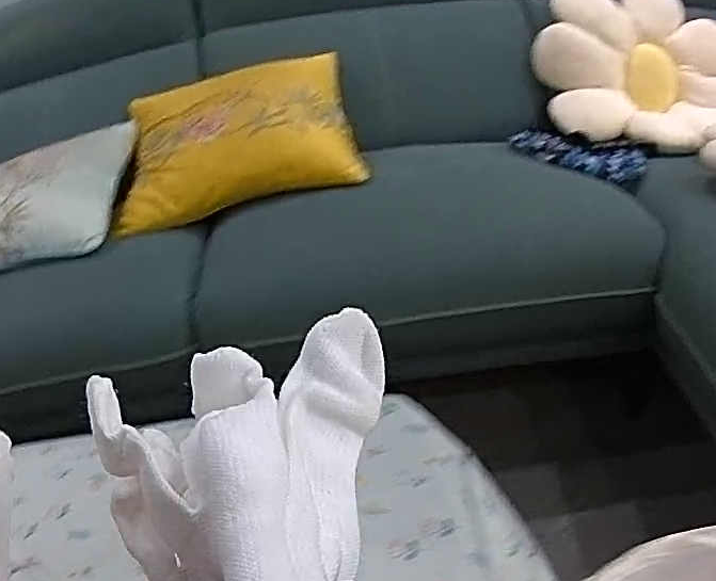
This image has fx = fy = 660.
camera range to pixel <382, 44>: 1.365 m
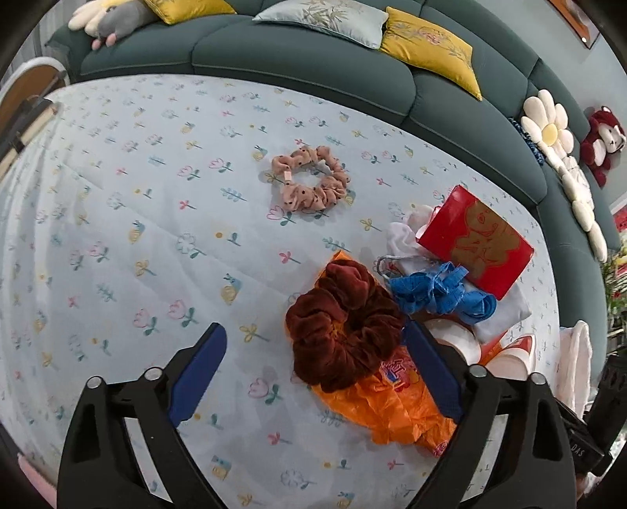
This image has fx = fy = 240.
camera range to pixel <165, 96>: 0.233 m
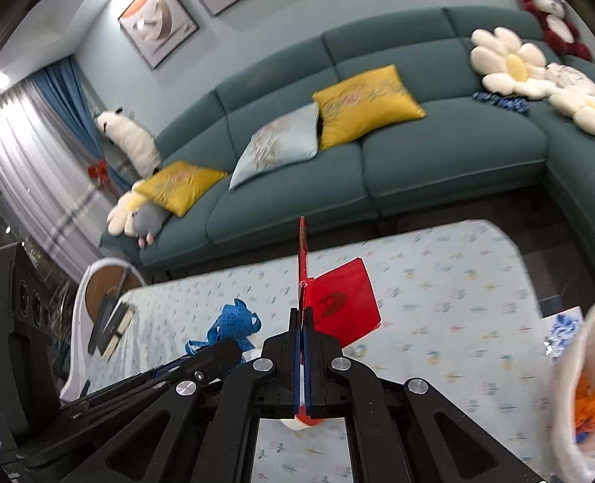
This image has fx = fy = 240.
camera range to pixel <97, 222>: 1.422 m
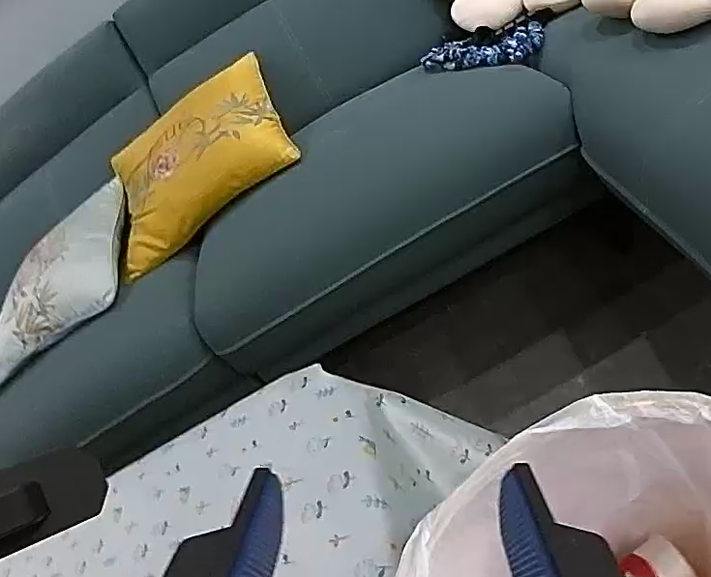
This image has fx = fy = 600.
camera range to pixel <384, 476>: 0.433 m
